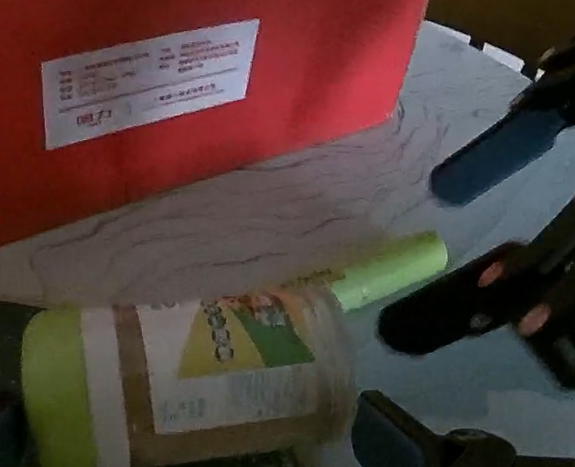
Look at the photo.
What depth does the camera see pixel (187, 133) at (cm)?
22.5 cm
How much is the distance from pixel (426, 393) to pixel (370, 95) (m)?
0.144 m
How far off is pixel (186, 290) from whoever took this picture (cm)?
20.7 cm
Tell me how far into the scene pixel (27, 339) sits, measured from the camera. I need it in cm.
13.3 cm
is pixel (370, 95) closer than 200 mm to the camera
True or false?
False
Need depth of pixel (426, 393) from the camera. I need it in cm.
19.2 cm
